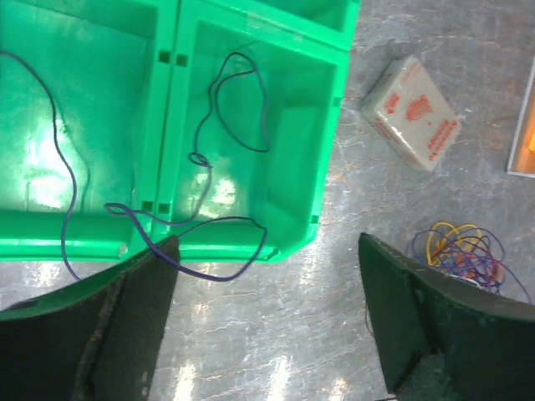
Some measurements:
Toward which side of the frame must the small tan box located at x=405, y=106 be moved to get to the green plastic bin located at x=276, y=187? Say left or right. left
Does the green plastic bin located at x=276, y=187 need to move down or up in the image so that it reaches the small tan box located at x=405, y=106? up
